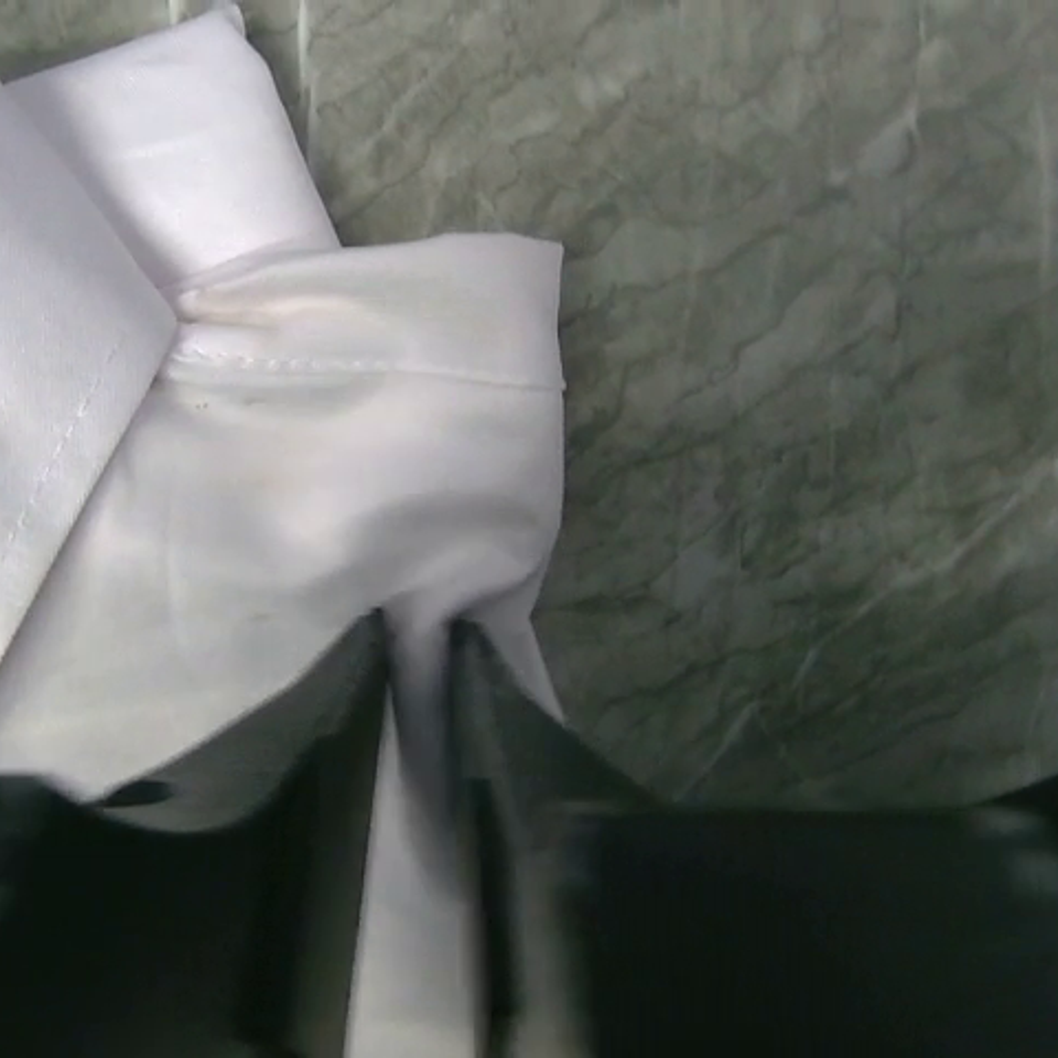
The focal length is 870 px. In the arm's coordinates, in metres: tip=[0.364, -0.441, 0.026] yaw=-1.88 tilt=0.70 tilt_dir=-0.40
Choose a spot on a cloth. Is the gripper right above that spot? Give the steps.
Cloth: at (106, 439)
Spot straight below the gripper: (418, 637)
Gap right in the image ≈ -0.046 m
Gap up in the image ≈ 0.035 m
Image right, in the arm's axes = (cos(yaw), sin(yaw)) = (cos(-1.88), sin(-1.88)) = (-0.304, -0.953)
Image up, in the arm's axes = (-sin(yaw), cos(yaw)) = (0.953, -0.304)
Move = gap right · image right + gap up · image up = -0.046 · (-0.304, -0.953) + 0.035 · (0.953, -0.304) = (0.047, 0.033) m
New position = tip + move = (0.364, -0.441) + (0.047, 0.033) = (0.411, -0.408) m
Distance to move = √(0.047² + 0.033²) = 0.057 m
Lined up (within 0.02 m)? 0.057 ≥ 0.02, so no
